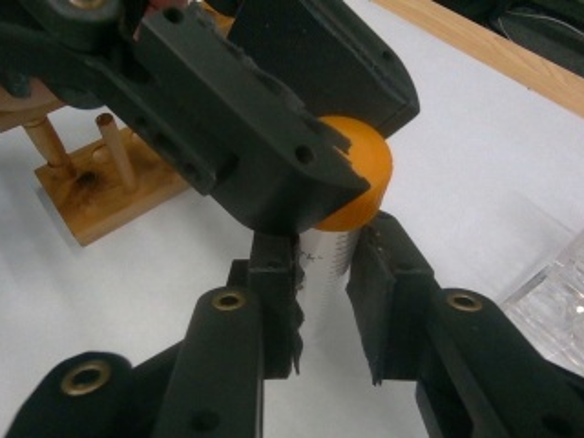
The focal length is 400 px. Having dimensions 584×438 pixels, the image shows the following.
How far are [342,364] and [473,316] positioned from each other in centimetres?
16.2

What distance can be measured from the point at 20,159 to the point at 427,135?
1.033 ft

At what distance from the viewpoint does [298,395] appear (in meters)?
0.207

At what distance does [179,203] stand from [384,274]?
0.720 ft

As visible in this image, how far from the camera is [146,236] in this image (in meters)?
0.257

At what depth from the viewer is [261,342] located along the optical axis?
0.208ft

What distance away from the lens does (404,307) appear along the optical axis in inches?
2.98

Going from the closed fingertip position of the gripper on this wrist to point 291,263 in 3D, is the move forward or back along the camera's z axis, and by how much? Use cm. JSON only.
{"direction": "back", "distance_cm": 3.6}

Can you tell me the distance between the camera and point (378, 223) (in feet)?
0.312

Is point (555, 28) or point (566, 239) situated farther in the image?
point (555, 28)

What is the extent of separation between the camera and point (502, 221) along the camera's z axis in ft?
0.916

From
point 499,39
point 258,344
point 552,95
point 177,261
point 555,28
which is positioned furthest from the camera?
point 555,28

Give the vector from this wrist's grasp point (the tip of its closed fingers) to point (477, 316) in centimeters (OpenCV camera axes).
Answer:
(2.5, 1.0, -4.4)

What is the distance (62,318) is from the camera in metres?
0.222

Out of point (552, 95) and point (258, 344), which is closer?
point (258, 344)

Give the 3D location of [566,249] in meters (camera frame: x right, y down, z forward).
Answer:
(0.125, 0.014, 0.183)

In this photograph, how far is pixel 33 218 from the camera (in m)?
0.260

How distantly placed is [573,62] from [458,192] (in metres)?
1.607

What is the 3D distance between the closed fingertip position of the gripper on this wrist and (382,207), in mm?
179

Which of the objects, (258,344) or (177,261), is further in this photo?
(177,261)

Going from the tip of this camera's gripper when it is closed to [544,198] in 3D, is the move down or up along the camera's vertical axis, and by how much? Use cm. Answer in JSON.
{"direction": "up", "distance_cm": 2.2}

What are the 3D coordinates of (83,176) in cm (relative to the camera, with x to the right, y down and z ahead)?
(-14.1, -2.9, 26.3)

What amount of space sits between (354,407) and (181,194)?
17.5cm

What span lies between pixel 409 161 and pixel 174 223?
0.594 feet

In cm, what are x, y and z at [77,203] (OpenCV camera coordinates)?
(-13.7, -1.0, 25.0)

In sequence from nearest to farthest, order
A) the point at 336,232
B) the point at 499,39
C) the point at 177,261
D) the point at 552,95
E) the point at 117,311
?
the point at 336,232 → the point at 117,311 → the point at 177,261 → the point at 552,95 → the point at 499,39

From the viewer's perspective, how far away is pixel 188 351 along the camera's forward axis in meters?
0.059
